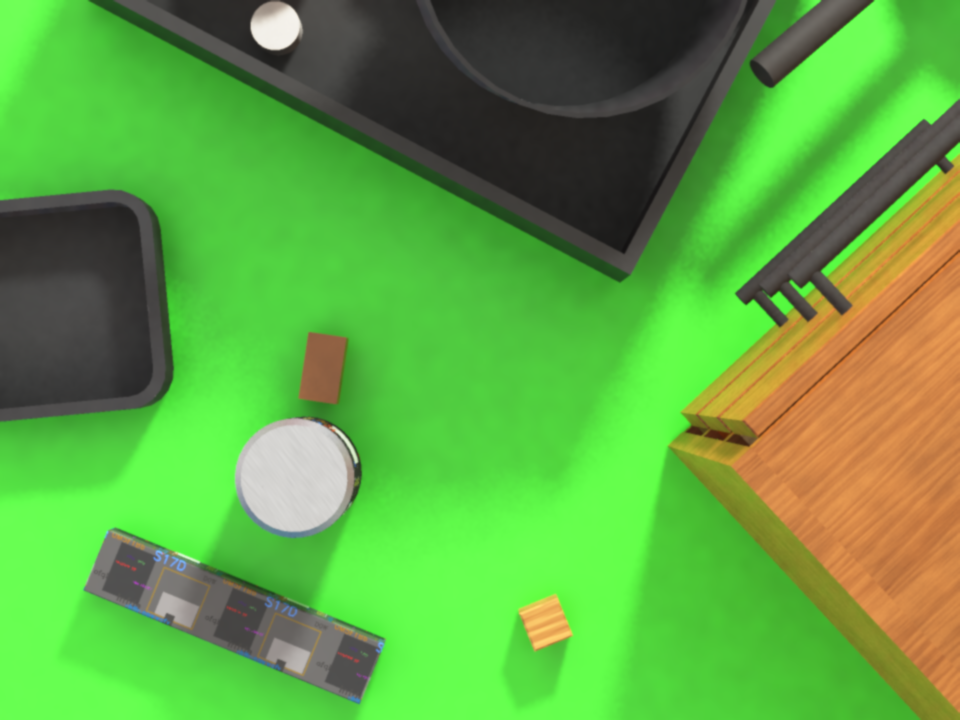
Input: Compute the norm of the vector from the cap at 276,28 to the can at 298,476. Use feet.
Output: 1.0
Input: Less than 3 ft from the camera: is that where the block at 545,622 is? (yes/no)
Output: No
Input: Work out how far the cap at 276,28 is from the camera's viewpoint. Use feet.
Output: 5.4
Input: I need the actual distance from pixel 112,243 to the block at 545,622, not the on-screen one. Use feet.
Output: 1.2
